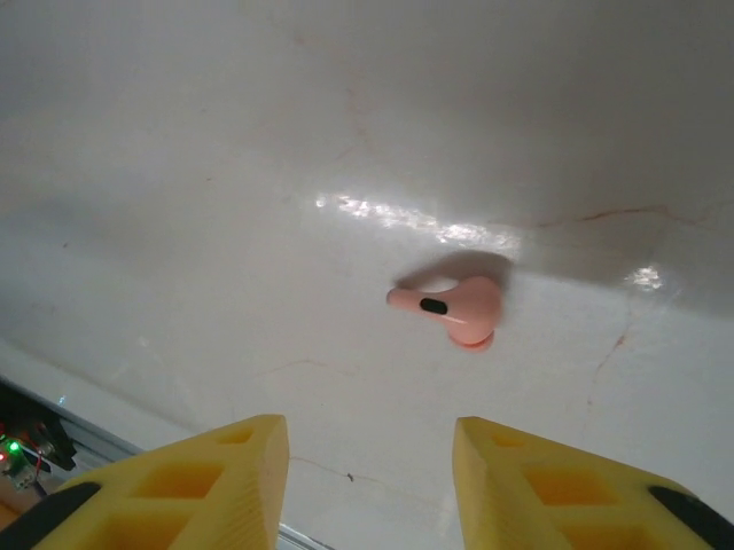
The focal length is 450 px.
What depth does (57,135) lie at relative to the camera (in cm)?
15.9

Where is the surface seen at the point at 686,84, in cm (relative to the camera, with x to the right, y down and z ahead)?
(5.7, -3.4, 7.9)

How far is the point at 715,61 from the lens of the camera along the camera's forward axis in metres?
0.08

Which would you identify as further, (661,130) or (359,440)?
(359,440)

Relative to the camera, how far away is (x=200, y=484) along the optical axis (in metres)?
0.07

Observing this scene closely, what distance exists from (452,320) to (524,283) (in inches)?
0.83

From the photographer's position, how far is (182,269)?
17.0 cm

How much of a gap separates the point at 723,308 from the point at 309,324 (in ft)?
0.37

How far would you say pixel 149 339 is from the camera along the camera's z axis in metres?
0.21

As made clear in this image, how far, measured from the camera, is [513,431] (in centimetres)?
8.1

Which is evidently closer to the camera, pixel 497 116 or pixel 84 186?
pixel 497 116

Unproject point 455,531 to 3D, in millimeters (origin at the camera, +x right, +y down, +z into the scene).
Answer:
(39, 108, 186)

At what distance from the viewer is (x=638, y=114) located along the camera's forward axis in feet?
0.28

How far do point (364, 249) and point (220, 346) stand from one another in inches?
3.59

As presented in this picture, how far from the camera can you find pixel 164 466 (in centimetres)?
7.0

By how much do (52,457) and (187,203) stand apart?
33.4cm

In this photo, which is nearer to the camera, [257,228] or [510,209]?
[510,209]

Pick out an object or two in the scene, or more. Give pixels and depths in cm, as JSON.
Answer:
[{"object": "loose earbud", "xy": [453, 307], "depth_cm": 10.9}]
